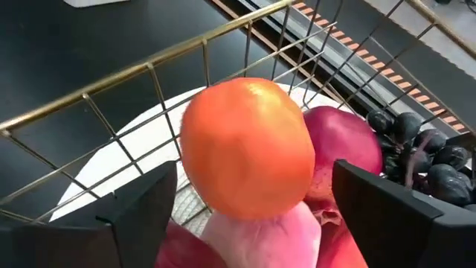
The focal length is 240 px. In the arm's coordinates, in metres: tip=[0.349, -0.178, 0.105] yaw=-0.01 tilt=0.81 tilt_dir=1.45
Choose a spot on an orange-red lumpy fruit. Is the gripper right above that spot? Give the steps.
Orange-red lumpy fruit: pixel (247, 144)
Going straight down, the gripper lands at: (259, 173)
Offset right in the image ≈ -0.007 m
Offset up in the image ≈ 0.010 m
Image right, in the arm's axes = (cos(yaw), sin(yaw)) = (cos(-0.01), sin(-0.01)) = (1.000, -0.010)
Image up, in the arm's axes = (-sin(yaw), cos(yaw)) = (0.010, 1.000)
Move = offset right * image right + offset up * image up = -0.007 * (1.000, -0.010) + 0.010 * (0.010, 1.000) = (-0.007, 0.010) m
Goal = tip + move = (0.349, -0.178) + (-0.007, 0.010) = (0.342, -0.168) m
Distance to move = sqrt((-0.007)^2 + 0.010^2) = 0.012 m
Lined up (within 0.02 m)? 0.012 < 0.02, so yes
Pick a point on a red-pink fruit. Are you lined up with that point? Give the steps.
Red-pink fruit: pixel (343, 136)
Going straight down, the gripper lands at: (259, 173)
Offset right in the image ≈ 0.067 m
Offset up in the image ≈ 0.039 m
Image right, in the arm's axes = (cos(yaw), sin(yaw)) = (cos(-0.01), sin(-0.01)) = (1.000, -0.010)
Image up, in the arm's axes = (-sin(yaw), cos(yaw)) = (0.010, 1.000)
Move = offset right * image right + offset up * image up = 0.067 * (1.000, -0.010) + 0.039 * (0.010, 1.000) = (0.067, 0.038) m
Goal = tip + move = (0.349, -0.178) + (0.067, 0.038) = (0.416, -0.140) m
Distance to move = sqrt(0.067^2 + 0.038^2) = 0.077 m
Lined up (within 0.02 m)? 0.077 >= 0.02, so no
